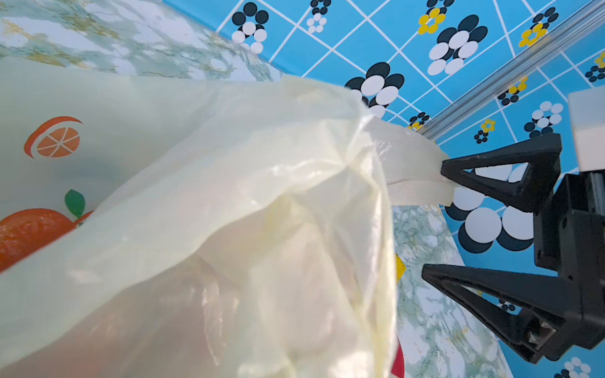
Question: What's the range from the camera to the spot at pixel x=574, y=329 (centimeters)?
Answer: 18.8 centimetres from the camera.

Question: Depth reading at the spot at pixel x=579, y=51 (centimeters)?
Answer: That's 75.1 centimetres.

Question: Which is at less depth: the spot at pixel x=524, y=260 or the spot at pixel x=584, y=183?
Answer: the spot at pixel x=584, y=183

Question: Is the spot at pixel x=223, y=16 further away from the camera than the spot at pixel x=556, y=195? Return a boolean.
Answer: true

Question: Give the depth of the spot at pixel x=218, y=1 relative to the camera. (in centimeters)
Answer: It's 54.9 centimetres away.

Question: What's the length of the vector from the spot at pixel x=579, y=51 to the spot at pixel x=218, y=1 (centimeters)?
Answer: Estimated: 75.0 centimetres.

